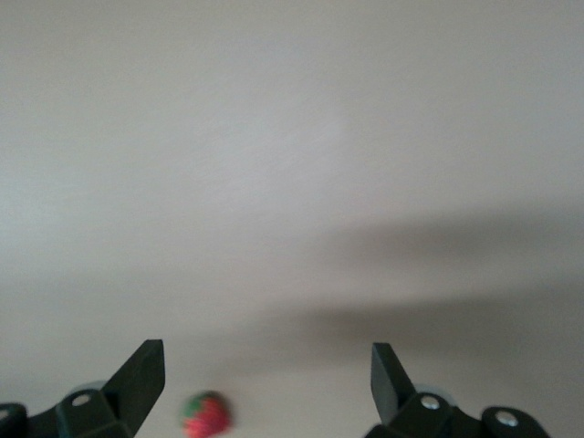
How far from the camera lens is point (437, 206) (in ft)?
0.754

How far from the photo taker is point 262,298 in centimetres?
25.9

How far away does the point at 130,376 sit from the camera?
12.0cm

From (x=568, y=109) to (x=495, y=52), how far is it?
0.055m

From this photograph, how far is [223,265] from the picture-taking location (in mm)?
262

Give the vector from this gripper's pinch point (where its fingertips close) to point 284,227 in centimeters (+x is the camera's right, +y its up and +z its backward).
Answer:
(0.4, 5.5, -8.7)

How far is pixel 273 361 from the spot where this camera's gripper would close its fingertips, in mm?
108

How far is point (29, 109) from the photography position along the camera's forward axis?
28.1 centimetres

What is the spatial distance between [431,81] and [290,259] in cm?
15.0

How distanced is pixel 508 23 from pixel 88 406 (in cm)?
28.0

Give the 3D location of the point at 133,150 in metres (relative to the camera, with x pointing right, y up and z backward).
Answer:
(-0.122, 0.054, -0.268)

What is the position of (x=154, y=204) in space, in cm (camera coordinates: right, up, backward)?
(-10.7, 1.2, -26.9)

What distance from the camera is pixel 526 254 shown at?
0.730 feet

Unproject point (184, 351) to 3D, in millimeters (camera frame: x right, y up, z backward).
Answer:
(-86, -103, -275)

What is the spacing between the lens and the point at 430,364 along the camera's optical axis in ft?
0.788

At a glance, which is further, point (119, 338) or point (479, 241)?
point (119, 338)

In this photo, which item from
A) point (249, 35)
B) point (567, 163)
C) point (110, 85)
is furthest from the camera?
point (110, 85)

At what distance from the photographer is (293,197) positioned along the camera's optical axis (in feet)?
0.812

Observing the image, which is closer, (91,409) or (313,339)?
(91,409)

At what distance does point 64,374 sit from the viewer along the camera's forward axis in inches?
11.81

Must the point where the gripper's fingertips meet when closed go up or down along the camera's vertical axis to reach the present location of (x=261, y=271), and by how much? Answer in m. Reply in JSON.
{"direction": "up", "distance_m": 0.023}

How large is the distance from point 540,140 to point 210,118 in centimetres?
21.7

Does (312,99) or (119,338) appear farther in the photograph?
(119,338)

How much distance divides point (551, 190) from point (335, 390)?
7.70 inches

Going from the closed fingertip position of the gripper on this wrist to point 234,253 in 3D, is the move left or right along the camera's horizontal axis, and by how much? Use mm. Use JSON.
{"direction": "left", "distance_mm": 33}

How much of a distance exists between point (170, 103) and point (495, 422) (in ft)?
0.854

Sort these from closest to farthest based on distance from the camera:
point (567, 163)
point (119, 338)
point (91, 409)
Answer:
point (91, 409) → point (567, 163) → point (119, 338)
